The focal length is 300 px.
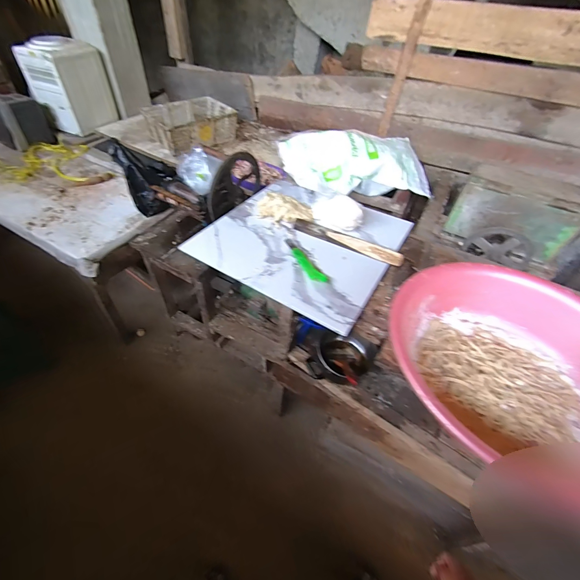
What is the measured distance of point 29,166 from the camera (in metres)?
1.43

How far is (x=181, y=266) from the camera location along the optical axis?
3.453 feet

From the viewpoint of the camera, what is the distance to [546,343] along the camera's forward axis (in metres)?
0.62

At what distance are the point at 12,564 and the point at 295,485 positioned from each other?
2.998ft

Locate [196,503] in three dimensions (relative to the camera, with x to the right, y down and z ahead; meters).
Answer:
(-0.369, 0.829, 1.199)

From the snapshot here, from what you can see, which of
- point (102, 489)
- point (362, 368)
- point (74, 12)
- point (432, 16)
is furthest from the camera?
point (74, 12)

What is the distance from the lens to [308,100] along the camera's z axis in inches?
70.85

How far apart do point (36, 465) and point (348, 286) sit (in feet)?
4.08

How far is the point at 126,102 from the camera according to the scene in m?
1.76

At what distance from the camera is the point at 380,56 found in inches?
58.66

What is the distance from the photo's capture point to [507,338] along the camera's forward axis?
2.154ft

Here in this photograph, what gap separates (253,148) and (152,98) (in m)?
1.07

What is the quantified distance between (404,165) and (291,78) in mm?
947

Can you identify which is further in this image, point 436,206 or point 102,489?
point 436,206

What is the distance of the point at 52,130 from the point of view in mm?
1642

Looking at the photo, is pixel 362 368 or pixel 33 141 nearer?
pixel 362 368

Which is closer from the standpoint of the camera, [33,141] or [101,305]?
[101,305]

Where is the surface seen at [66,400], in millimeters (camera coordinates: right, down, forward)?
(-922, 452, 1202)

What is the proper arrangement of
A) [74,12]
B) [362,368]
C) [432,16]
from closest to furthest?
1. [362,368]
2. [432,16]
3. [74,12]

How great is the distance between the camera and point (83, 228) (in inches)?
45.98

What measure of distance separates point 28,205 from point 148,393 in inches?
39.00

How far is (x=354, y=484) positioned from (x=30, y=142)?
2.33 metres

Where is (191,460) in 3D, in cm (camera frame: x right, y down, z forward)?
(-41.8, 71.1, 127.1)
